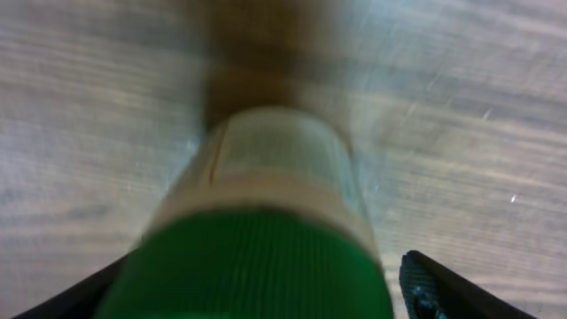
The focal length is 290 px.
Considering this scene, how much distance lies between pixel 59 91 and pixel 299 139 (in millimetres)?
100

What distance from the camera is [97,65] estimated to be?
10.9 centimetres

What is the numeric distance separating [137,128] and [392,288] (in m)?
0.155

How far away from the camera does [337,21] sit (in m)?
0.096

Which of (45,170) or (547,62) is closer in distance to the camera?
(547,62)

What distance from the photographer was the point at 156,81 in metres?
0.111

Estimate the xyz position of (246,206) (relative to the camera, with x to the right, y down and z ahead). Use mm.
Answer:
(-8, 12, 70)

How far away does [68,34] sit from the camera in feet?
0.342

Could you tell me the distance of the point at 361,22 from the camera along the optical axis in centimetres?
9.6

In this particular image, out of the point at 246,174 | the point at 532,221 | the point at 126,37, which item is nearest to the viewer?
the point at 246,174

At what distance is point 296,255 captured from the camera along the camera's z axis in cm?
6.1

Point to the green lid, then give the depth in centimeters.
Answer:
(257,257), 5.8 centimeters

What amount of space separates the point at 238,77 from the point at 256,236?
0.217ft

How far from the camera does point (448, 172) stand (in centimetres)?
12.1

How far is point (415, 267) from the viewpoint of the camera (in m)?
0.085

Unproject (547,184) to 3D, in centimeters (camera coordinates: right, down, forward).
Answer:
(11.4, 1.1, 12.1)

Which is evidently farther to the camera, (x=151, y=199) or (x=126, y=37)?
(x=151, y=199)

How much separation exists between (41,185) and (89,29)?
87mm
